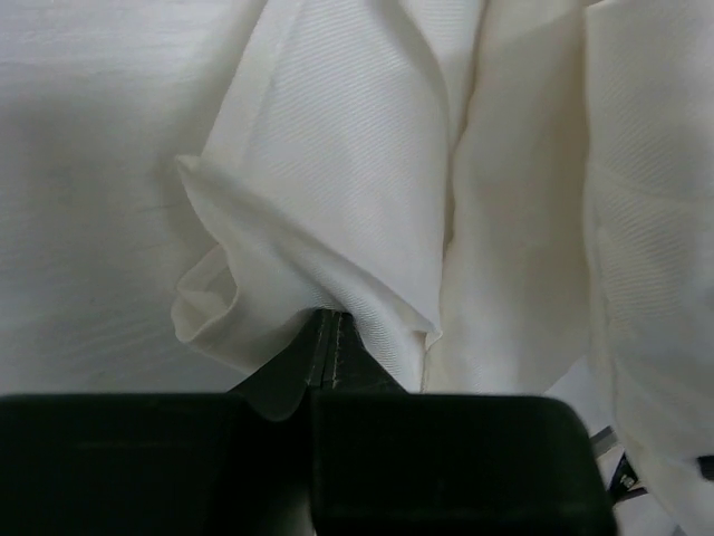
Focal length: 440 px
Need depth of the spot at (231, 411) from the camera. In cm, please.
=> 3.8
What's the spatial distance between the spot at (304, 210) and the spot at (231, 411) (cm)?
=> 9.2
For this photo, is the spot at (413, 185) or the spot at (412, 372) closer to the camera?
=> spot at (413, 185)
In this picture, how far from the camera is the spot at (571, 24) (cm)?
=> 14.1
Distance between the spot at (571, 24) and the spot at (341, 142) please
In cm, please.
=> 8.7
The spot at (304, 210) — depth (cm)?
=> 12.5
